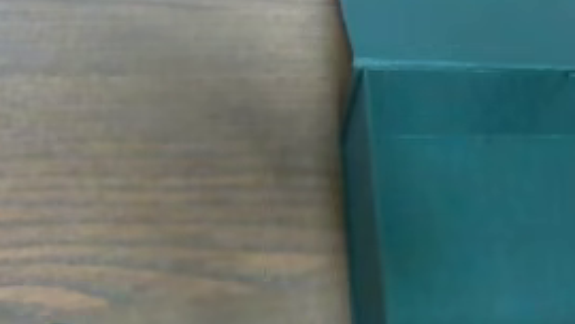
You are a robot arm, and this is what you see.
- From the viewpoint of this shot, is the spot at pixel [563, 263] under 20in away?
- Yes
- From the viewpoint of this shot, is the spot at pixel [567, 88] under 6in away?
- No
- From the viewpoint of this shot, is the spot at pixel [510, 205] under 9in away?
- No
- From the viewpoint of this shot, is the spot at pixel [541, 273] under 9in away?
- No
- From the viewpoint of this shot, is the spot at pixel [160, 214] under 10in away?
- No
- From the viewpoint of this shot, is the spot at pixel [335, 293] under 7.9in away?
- No
